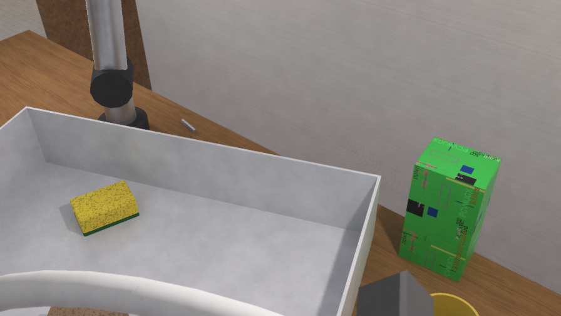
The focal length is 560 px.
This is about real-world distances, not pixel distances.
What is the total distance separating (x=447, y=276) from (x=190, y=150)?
0.426m

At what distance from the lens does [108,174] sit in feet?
3.195

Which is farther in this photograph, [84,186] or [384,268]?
[84,186]

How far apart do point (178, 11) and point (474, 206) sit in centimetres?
112.1

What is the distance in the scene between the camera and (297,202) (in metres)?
0.867

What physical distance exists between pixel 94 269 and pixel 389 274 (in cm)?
42.8

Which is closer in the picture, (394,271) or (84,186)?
(394,271)

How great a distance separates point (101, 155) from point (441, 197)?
0.561m

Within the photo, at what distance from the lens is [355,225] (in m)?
0.857

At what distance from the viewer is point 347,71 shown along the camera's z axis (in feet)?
4.201

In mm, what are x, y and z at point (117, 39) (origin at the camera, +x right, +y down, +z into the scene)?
(-273, -199, 938)

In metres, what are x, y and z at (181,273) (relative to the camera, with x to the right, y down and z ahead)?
(-0.142, 0.166, 0.807)

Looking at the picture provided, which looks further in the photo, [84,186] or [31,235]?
[84,186]

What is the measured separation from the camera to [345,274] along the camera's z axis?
80.0 cm

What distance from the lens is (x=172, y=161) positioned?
2.958ft

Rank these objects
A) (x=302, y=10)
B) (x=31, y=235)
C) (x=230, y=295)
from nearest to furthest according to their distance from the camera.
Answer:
(x=230, y=295)
(x=31, y=235)
(x=302, y=10)

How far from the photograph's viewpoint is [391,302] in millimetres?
227

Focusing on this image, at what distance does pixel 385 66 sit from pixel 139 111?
0.525 meters

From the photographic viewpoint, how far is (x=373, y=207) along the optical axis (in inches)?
30.00

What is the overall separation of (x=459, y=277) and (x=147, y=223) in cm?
47.7

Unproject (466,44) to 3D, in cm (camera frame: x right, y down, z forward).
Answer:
(35.2, -21.4, 105.7)

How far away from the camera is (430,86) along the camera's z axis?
1156 millimetres

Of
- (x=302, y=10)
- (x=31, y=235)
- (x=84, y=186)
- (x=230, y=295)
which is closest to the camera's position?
(x=230, y=295)
